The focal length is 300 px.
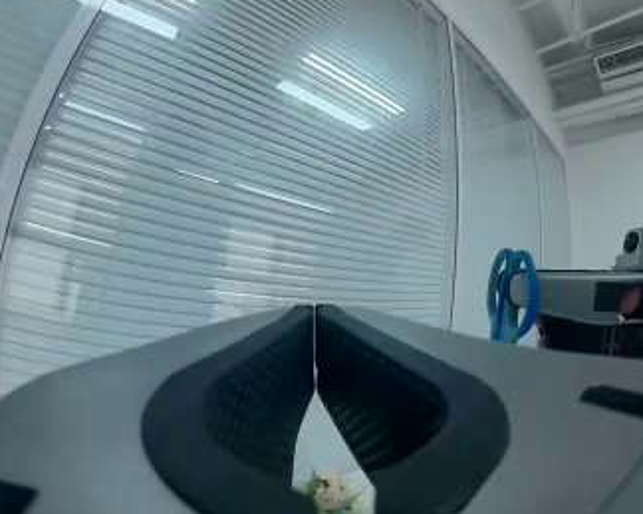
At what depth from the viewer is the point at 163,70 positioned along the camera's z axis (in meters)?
0.402

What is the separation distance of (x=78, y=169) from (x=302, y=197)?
0.402m

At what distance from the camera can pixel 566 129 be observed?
2.301m

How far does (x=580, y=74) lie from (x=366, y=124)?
307.5 centimetres

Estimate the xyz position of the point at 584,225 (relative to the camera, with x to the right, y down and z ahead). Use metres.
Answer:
(2.375, -0.132, 2.249)

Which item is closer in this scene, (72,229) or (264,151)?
(72,229)

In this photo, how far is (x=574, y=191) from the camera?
7.582ft

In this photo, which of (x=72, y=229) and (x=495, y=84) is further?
(x=495, y=84)

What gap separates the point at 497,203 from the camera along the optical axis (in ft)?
3.835

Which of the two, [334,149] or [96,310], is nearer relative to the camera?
[96,310]

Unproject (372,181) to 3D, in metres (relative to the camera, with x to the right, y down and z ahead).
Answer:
(0.125, -0.180, 0.711)

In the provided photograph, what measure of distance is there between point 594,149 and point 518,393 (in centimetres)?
344.2

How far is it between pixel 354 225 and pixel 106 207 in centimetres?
49.4

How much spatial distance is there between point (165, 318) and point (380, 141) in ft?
2.043

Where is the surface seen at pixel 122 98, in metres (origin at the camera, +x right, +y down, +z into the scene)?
(-0.321, -0.232, 0.372)

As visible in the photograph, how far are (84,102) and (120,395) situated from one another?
0.488 m

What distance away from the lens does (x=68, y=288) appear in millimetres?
373

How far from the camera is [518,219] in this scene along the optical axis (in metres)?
1.347

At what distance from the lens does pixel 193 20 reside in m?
0.411

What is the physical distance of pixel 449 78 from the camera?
0.931 metres

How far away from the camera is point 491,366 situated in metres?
0.078

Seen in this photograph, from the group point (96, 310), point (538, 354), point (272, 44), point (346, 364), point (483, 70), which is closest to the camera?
point (538, 354)

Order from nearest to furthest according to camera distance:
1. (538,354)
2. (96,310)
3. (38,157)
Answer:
(538,354), (38,157), (96,310)
